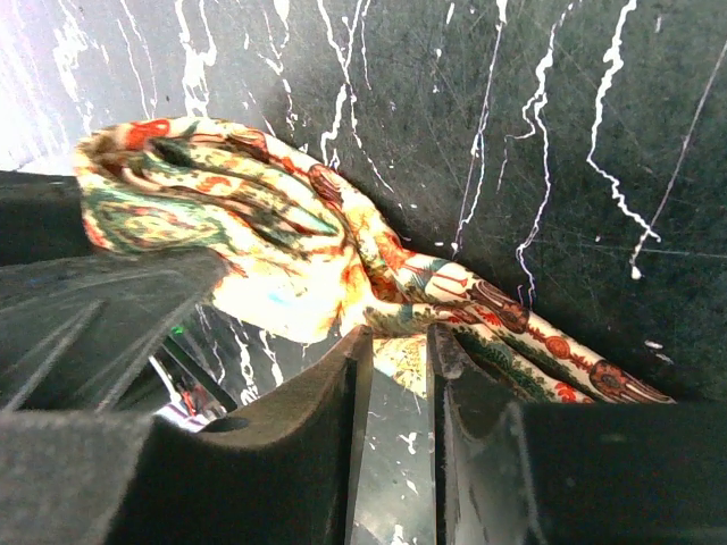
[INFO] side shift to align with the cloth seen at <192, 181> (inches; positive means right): -2.3
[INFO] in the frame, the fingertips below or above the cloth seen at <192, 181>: below
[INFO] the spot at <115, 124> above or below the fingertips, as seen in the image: above
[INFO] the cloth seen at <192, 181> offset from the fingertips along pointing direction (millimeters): 31
